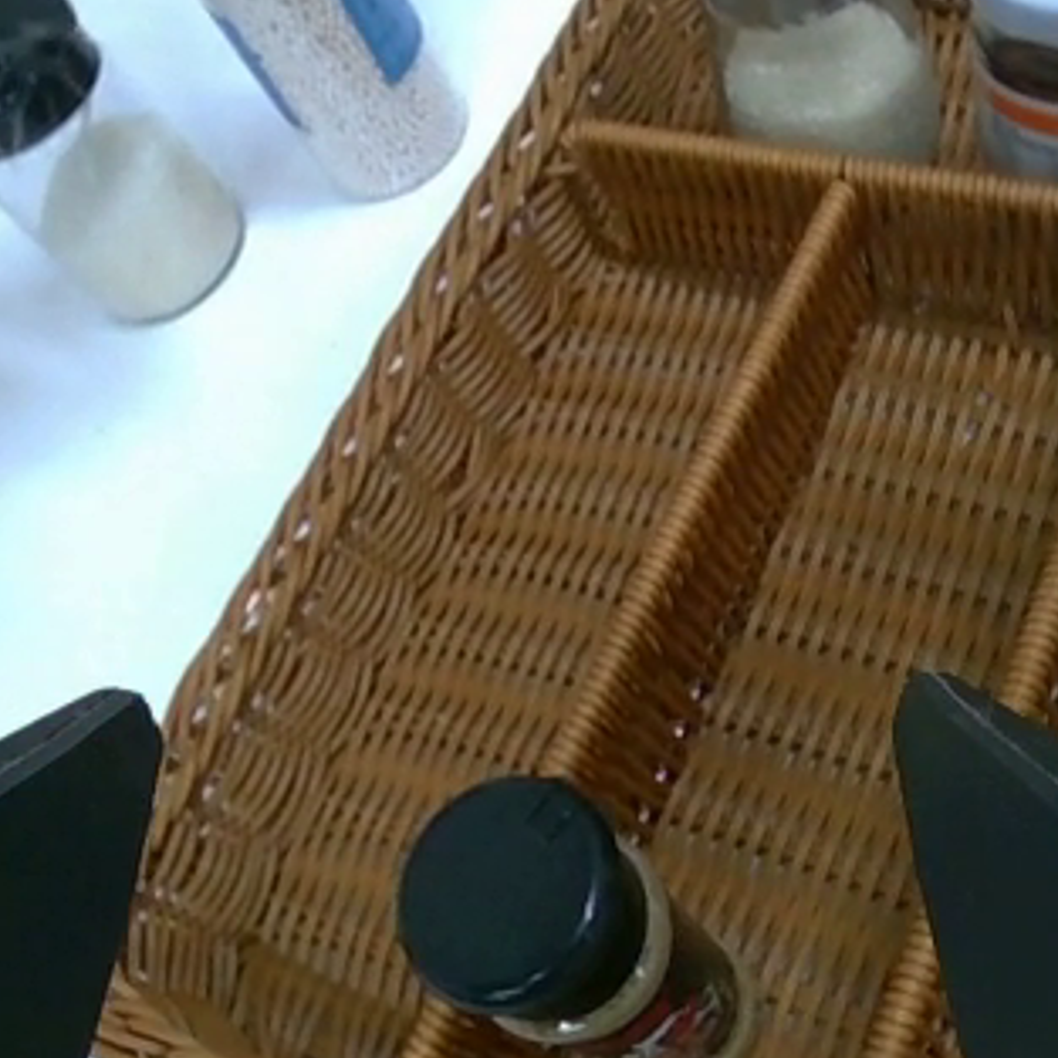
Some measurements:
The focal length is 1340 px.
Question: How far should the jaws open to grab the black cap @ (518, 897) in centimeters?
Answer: 4.2 centimeters

